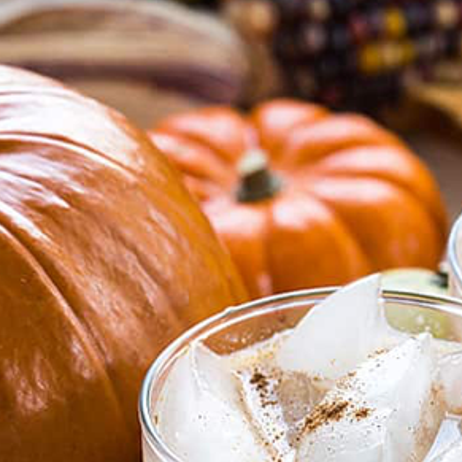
**Question:** What's the physical length of the small orange pumpkin at [307, 194]? No need to be exact. Spell it out.
**Answer:** Nine centimetres.

**Question:** Find the depth of the small orange pumpkin at [307, 194]. No need to be exact. Spell it out.
**Answer:** Seventy-six centimetres.

